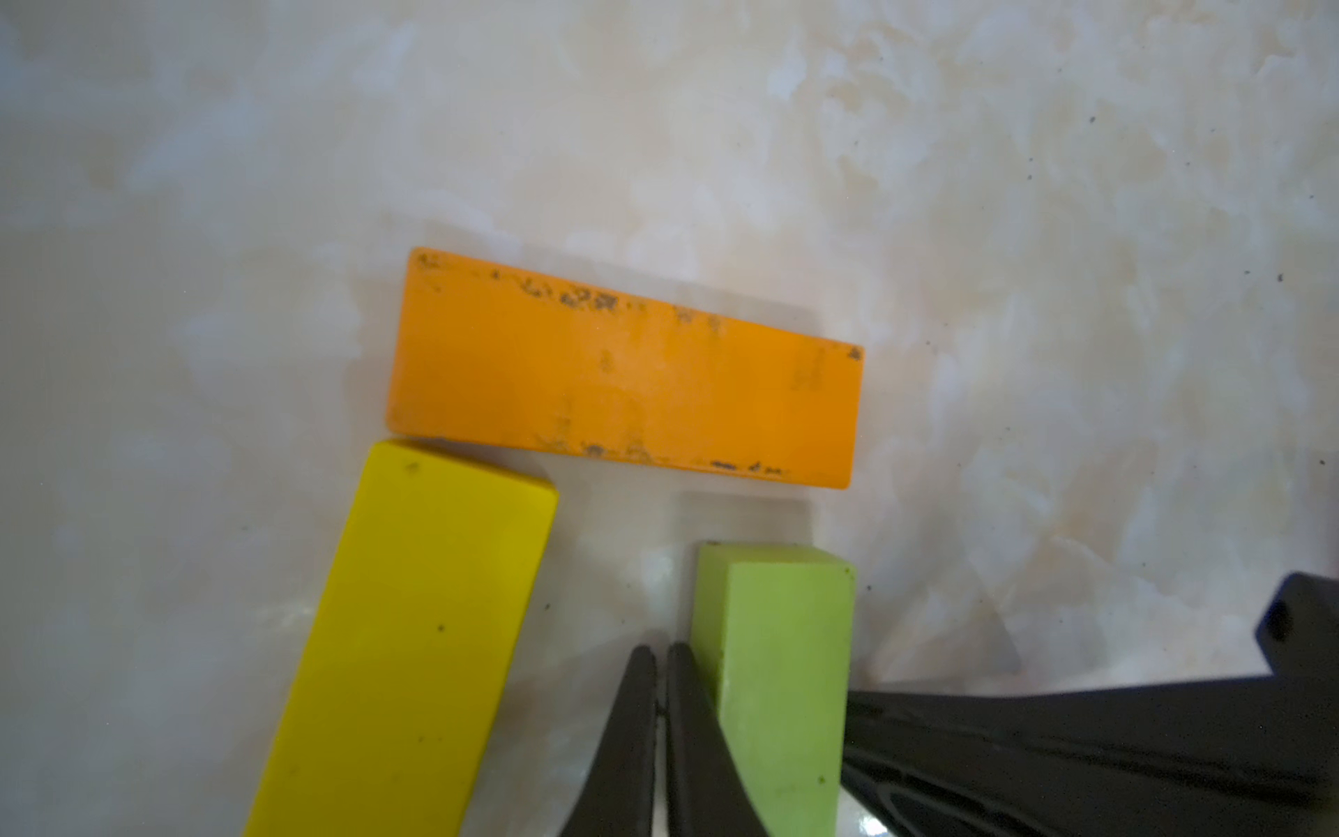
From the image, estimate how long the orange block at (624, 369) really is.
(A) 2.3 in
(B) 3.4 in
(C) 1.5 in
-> B
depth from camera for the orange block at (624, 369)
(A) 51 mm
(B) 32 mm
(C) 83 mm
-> C
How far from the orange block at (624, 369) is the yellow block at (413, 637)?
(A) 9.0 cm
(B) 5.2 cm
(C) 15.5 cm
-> B
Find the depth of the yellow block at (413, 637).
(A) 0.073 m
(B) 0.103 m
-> A
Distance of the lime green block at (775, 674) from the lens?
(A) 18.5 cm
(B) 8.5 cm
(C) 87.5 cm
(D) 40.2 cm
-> B
